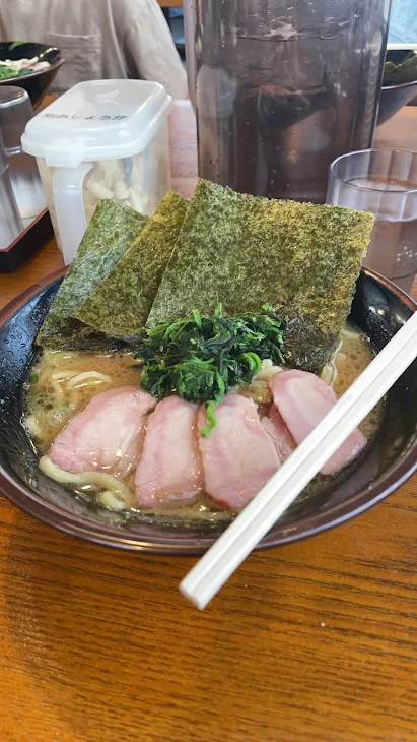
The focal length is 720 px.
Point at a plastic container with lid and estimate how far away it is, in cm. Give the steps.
Pixel: (100, 151)
Edge pixels: (54, 229), (149, 82)
Size in pixels = √((149 - 54)² + (229 - 82)²) = 175 px
Actual size ≈ 11.5 cm
Depth = focal length × actual size / size in pixels = 720 × 11.5 / 175 = 47.3 cm
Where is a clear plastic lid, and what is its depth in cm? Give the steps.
Pixel: (97, 122)
Edge pixels: (22, 145), (170, 100)
Size in pixels = √((170 - 22)² + (145 - 100)²) = 155 px
Actual size ≈ 10.2 cm
Depth = focal length × actual size / size in pixels = 720 × 10.2 / 155 = 47.4 cm
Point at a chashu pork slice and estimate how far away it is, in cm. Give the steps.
Pixel: (236, 452)
Edge pixels: (235, 394), (237, 509)
Size in pixels = √((237 - 235)² + (509 - 394)²) = 115 px
Actual size ≈ 5.1 cm
Depth = focal length × actual size / size in pixels = 720 × 5.1 / 115 = 31.9 cm
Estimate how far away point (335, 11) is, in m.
0.43
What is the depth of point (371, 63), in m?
0.46
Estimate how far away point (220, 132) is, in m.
0.48
